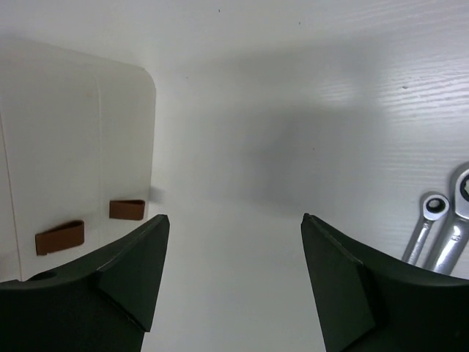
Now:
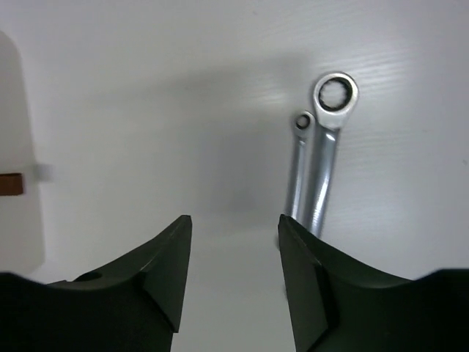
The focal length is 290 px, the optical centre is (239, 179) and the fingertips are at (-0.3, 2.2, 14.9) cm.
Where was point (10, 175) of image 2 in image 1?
[136, 203]
